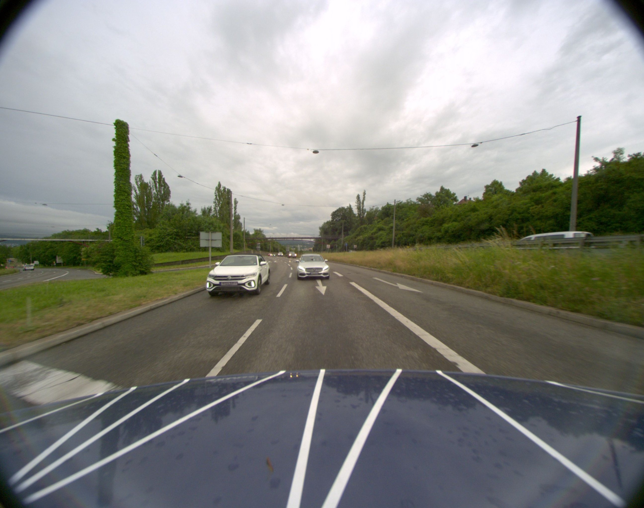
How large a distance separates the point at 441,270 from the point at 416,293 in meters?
2.44

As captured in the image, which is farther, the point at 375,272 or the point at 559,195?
the point at 559,195

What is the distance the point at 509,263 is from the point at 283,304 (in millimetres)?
8044

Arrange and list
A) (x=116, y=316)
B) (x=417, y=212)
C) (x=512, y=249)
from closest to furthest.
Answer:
(x=116, y=316) → (x=512, y=249) → (x=417, y=212)

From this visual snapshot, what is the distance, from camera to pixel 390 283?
462 inches

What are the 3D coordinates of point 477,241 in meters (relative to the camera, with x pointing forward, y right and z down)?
(30.79, 20.96, -2.05)

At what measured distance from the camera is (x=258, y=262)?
928cm

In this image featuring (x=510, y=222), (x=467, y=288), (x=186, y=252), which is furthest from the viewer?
(x=186, y=252)

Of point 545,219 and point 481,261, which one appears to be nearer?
point 481,261

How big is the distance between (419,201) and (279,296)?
246ft

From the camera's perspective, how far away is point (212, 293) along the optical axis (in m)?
7.52

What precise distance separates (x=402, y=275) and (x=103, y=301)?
13.9 metres

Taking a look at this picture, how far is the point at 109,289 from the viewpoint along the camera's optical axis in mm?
10564

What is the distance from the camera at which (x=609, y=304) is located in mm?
4547

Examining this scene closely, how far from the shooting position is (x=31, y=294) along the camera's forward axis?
10.2 meters

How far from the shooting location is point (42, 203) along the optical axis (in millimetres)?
32391

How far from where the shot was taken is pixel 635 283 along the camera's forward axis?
14.5 feet

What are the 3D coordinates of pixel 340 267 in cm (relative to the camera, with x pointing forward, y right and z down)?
(2414, 181, 112)

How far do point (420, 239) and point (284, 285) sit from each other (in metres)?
36.4

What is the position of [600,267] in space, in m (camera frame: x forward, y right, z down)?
(5.76, 7.06, 0.28)

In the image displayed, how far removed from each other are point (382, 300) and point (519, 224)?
87.5 feet

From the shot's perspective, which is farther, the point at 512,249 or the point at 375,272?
the point at 375,272

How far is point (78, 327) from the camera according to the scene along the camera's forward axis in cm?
495
